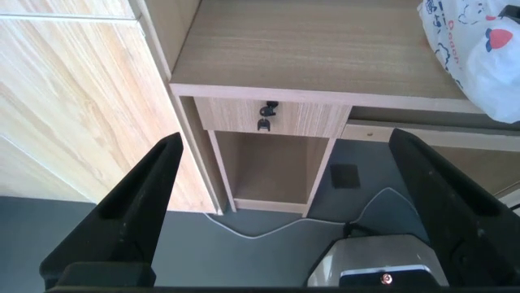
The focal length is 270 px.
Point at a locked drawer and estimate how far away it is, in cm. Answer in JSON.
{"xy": [302, 119], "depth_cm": 50.7}
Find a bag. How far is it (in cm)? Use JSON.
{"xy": [474, 36], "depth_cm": 35.4}
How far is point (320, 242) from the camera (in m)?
0.963
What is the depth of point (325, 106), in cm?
47.1
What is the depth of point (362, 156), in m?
1.156
